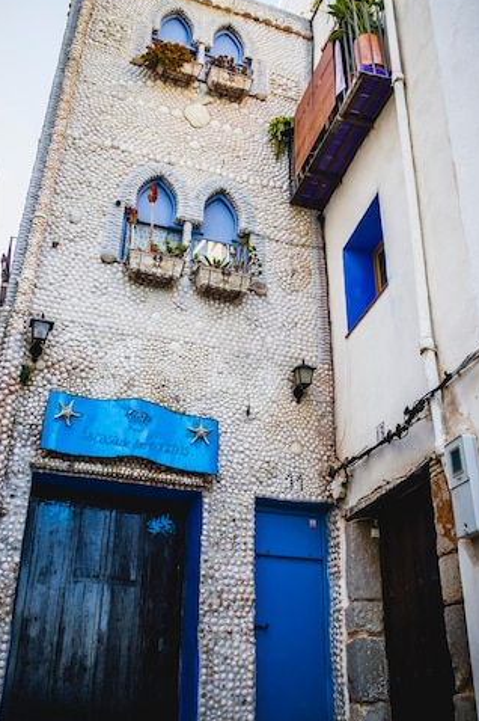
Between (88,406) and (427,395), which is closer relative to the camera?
(427,395)

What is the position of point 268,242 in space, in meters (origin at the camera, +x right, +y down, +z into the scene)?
(0.41, -1.65, 9.64)

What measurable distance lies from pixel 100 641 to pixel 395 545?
323 cm

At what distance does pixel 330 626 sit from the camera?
305 inches

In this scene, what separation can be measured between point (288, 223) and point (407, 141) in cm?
288

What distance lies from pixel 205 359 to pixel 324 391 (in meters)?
1.60

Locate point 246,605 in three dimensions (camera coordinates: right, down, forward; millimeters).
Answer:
(74, 2559, 7430)

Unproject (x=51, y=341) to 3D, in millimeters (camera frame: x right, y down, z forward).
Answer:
(-2124, -217, 7965)

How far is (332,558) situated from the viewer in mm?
8019

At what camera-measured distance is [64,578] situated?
753cm

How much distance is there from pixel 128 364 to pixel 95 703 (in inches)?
139

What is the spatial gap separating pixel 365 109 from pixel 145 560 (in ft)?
19.1

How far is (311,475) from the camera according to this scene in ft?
27.2

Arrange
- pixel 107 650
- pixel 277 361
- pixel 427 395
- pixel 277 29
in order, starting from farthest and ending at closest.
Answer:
pixel 277 29, pixel 277 361, pixel 107 650, pixel 427 395

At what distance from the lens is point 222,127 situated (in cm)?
1017

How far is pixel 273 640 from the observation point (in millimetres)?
7578

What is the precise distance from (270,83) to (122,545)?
7.36m

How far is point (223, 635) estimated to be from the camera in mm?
7255

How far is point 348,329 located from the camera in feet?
28.2

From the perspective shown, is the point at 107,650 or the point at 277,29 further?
the point at 277,29

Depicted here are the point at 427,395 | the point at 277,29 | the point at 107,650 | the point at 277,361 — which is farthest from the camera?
the point at 277,29

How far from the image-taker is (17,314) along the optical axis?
7.90 m

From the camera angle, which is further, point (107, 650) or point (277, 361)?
point (277, 361)
